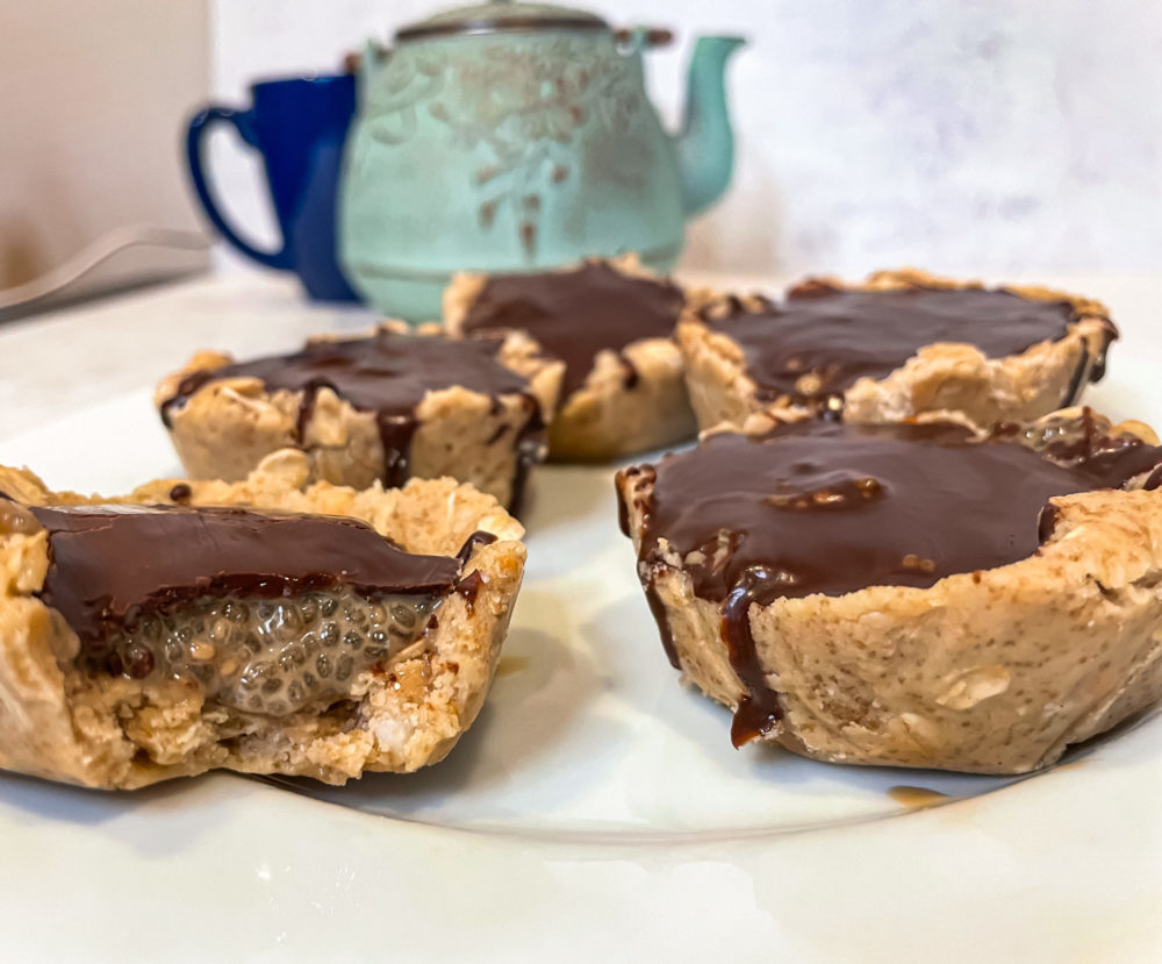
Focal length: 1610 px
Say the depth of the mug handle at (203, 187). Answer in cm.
The mug handle at (203, 187) sits about 73.5 cm away.
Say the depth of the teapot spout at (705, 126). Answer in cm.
The teapot spout at (705, 126) sits about 67.3 cm away.
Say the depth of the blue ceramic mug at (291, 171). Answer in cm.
The blue ceramic mug at (291, 171) sits about 74.1 cm away.
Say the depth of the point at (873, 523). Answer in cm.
The point at (873, 523) sits about 39.8 cm away.
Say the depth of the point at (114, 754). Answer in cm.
The point at (114, 754) sits about 37.2 cm away.
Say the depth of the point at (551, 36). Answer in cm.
The point at (551, 36) sits about 62.0 cm away.
